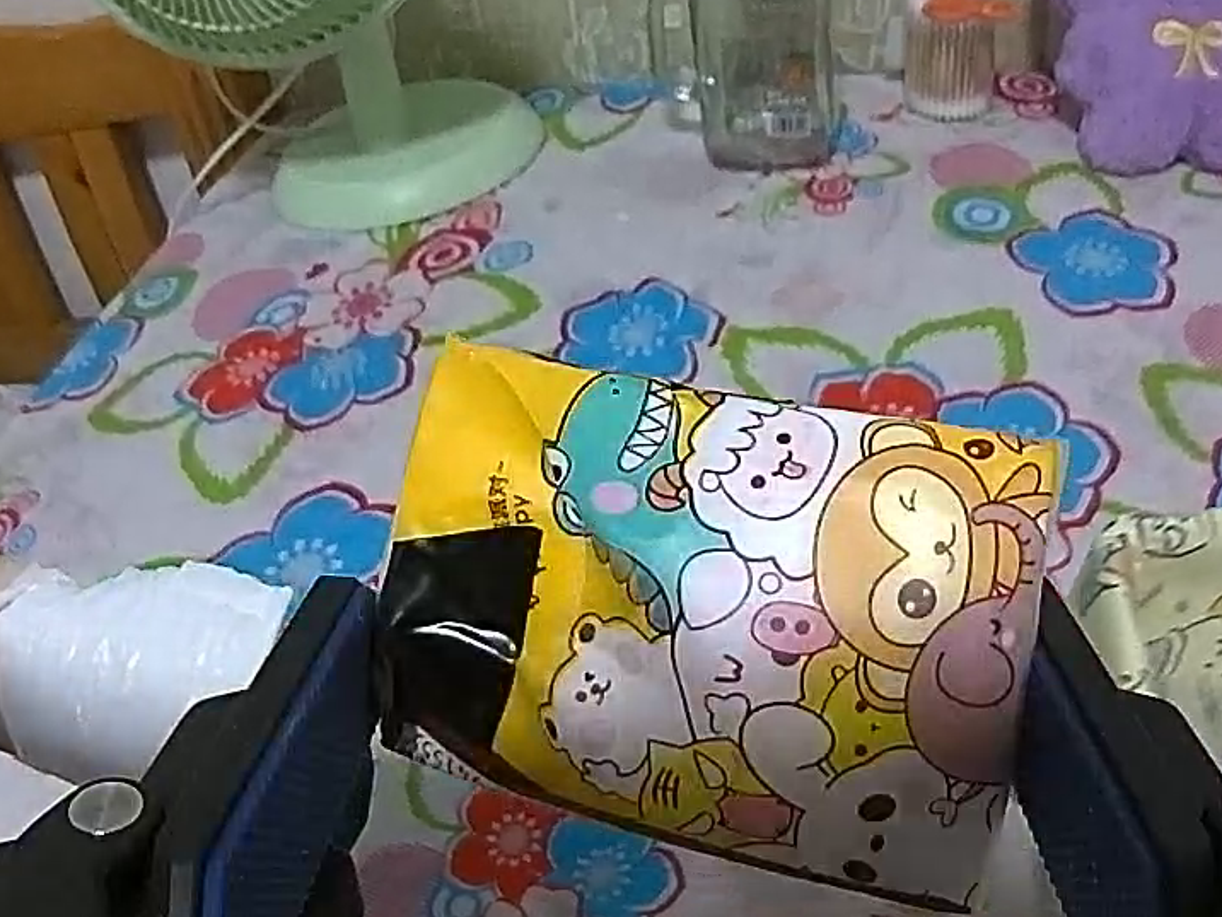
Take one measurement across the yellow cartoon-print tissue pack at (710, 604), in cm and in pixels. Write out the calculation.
Physical size ≈ 4.7 cm
Edges: (670, 842), (746, 397)
Size in pixels = √((746 - 670)² + (842 - 397)²) = 451 px
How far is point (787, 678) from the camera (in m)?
0.10
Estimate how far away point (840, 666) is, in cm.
9.6
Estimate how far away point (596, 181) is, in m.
0.59
